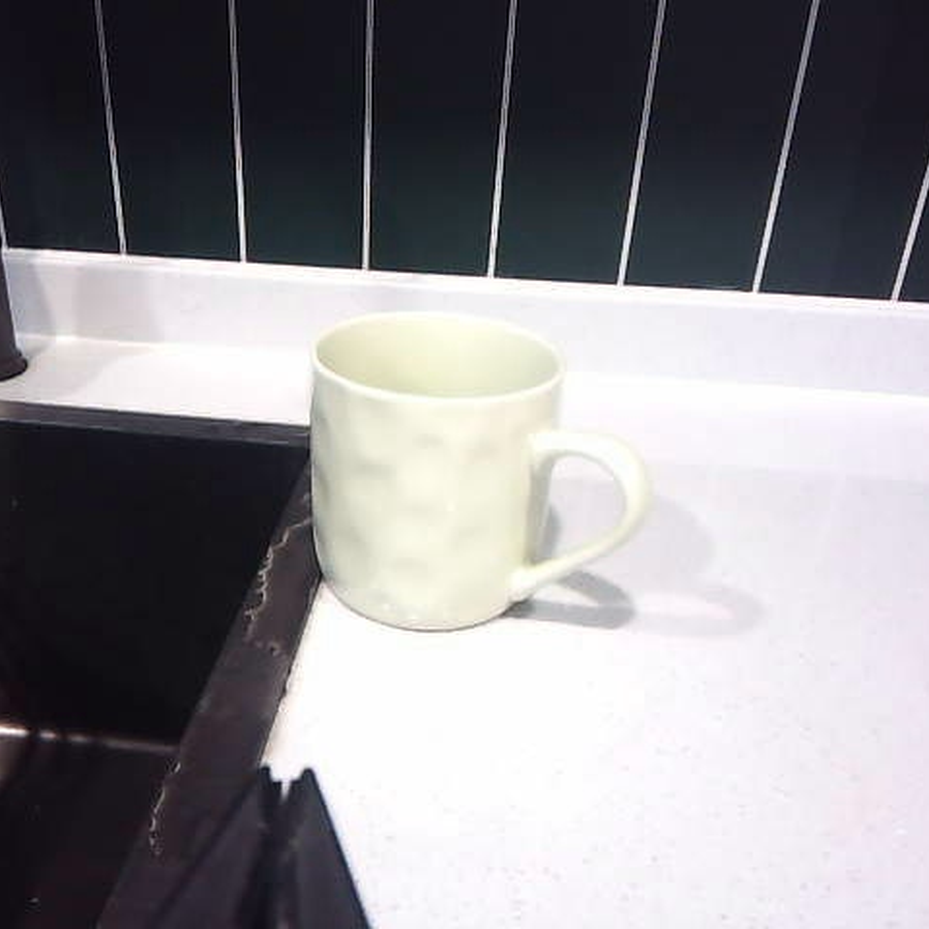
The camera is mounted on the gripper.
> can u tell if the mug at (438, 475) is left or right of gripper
right
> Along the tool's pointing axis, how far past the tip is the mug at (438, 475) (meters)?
around 0.17 metres
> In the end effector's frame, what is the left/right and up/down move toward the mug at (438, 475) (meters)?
0.02 metres to the right and 0.07 metres down
